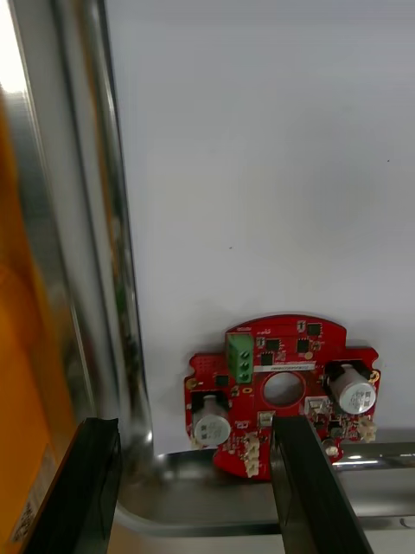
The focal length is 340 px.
Prompt: Which way should the silver cylindrical capacitor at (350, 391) slide to get closer to the centre of the photo, right or left?
(1) right
(2) left
Response: 2

Prompt: To bring the silver cylindrical capacitor into the middle of the view after focusing on the green terminal block at (239, 352), should I tell the operator to pan left or right?
(1) right
(2) left
Response: 1

